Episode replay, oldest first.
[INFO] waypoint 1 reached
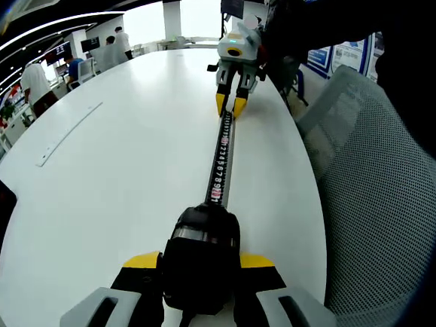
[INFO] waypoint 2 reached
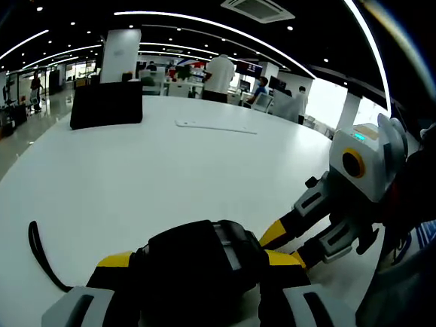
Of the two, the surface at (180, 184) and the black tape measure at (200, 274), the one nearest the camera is the black tape measure at (200, 274).
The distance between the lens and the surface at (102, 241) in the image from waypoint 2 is 0.117 m.
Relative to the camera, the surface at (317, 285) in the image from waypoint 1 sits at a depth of 0.118 m.
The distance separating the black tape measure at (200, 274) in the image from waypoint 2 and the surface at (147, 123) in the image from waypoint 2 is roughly 0.406 m.
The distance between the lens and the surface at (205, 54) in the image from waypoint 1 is 0.894 m.
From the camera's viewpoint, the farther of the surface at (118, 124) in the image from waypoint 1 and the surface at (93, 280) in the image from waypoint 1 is the surface at (118, 124) in the image from waypoint 1.
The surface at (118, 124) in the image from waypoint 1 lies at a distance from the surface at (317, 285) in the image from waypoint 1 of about 0.455 m.
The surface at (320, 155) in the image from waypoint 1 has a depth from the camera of 0.268 m.
